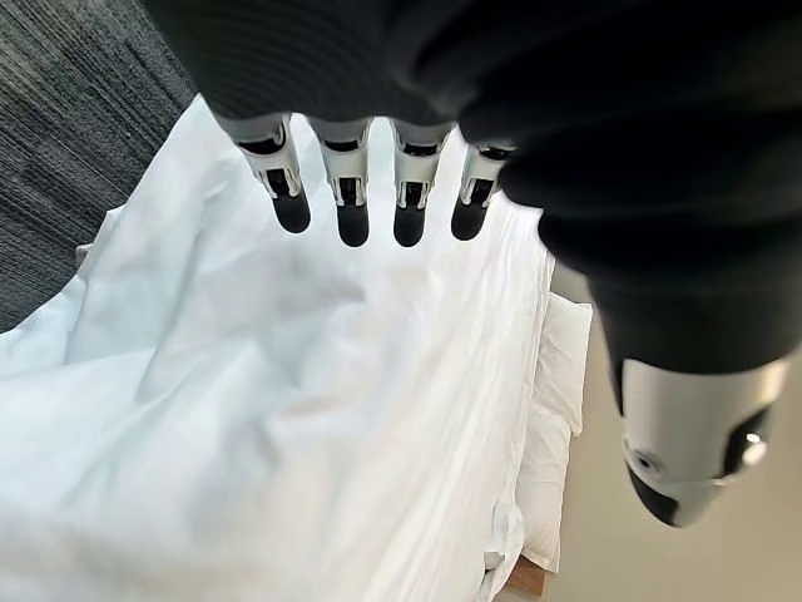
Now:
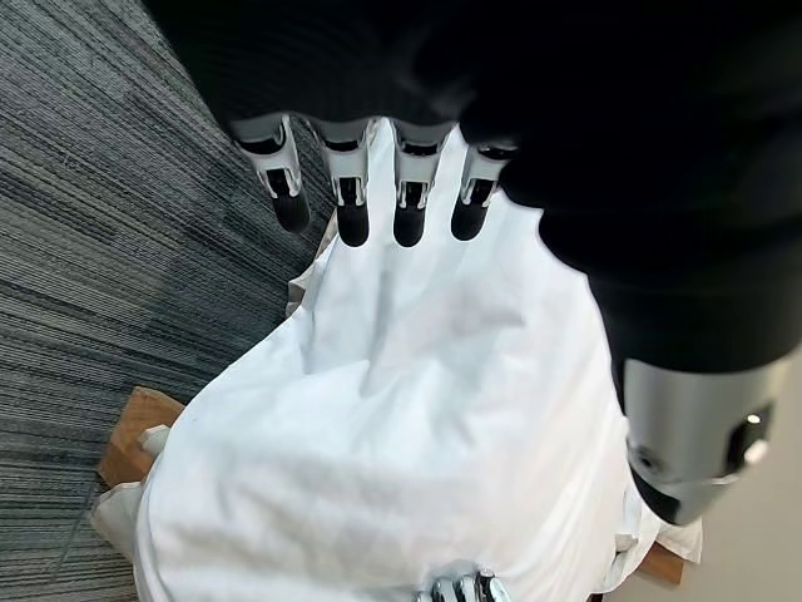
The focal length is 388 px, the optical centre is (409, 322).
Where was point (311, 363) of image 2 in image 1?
[72, 350]
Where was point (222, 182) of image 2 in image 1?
[29, 129]
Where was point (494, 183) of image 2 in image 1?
on the gripper
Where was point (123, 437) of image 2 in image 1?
out of view
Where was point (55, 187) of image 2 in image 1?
out of view
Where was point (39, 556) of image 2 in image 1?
out of view
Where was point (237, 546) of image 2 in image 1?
out of view
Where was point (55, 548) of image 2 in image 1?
out of view
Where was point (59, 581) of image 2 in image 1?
out of view
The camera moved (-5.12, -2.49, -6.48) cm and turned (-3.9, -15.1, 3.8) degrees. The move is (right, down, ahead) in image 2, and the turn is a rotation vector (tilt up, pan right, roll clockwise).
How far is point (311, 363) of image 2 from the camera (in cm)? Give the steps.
In image 1: (72, 350)
Lens distortion: small
With the camera's turn undone = (72, 350) rotated by (3.9, 15.1, -3.8) degrees = (223, 337)
Parallax in x = 223 - 311 = -88 px
Pixels from centre = 223 - 409 = -186 px
Depth = (focal length · move right - pixels from centre · move ahead) / parallax = (388 · (-5.12) - (-186) · (-6.48)) / (-88) = (-1986.56 - 1205.28) / (-88) = -3191.84 / (-88) = 36.3 cm
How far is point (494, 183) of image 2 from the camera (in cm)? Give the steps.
In image 1: it moves with the camera, so can't triangulate
Estimated depth ≈ 14.4 cm
